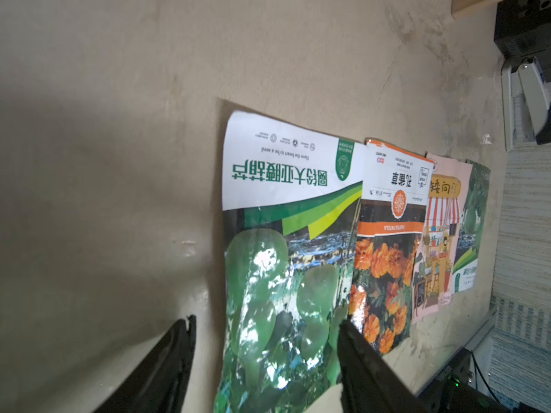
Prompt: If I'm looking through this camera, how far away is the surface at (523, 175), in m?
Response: The camera is 0.50m from the surface at (523, 175).

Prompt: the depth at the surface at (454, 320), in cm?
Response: Roughly 36cm.

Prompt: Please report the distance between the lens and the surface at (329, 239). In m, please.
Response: About 0.16m.

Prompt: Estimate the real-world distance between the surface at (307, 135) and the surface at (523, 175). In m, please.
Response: Just about 0.61m.

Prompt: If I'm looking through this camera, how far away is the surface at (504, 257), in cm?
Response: Depth: 52cm.

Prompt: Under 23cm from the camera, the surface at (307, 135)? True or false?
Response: true

